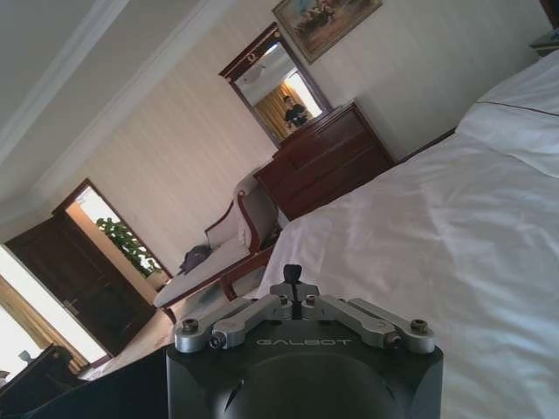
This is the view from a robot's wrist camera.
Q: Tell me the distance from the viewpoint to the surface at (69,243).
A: Roughly 4.61 m.
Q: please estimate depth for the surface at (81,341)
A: Roughly 4.38 m.
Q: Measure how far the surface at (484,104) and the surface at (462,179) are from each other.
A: Roughly 0.47 m.
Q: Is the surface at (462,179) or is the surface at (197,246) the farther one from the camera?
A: The surface at (197,246).
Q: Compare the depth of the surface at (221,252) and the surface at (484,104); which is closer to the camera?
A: The surface at (484,104).
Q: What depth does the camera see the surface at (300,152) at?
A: Roughly 3.18 m.
